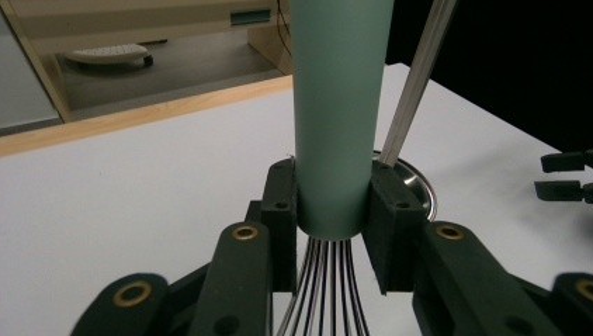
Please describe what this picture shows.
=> A dark gripper holds a whisk by its green handle above a white table, with a shiny metal bowl partly visible behind it.
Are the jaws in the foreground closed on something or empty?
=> The jaws are closed on a green handle.
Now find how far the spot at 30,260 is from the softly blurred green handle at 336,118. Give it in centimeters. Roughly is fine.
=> 33cm.
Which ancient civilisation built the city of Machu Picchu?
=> The Inca civilisation
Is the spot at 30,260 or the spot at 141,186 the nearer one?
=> The spot at 30,260.
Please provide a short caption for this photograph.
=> Gripper holding a green-handled whisk
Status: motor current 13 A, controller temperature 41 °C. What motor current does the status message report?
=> 13 A
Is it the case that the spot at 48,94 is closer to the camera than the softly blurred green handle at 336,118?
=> No.
